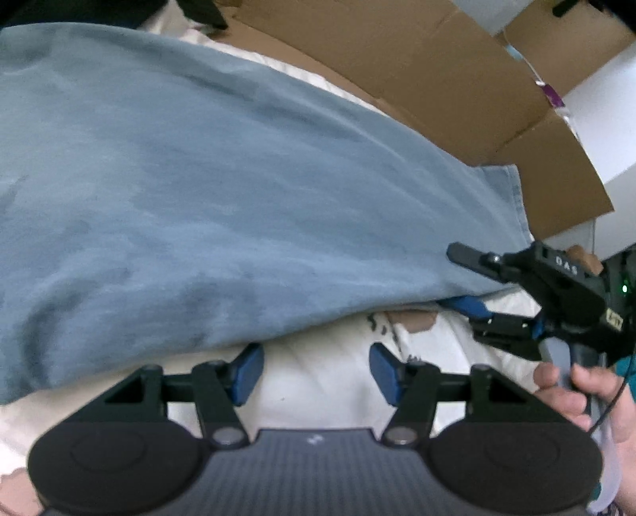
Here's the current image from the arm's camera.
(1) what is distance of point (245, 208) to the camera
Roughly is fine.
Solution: Around 0.17 m.
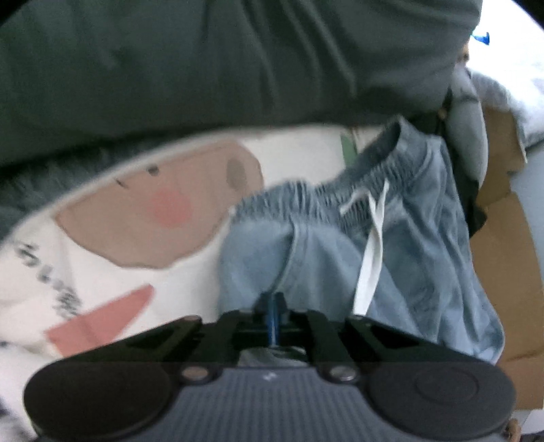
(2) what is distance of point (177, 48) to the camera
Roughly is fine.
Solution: Around 0.13 m.
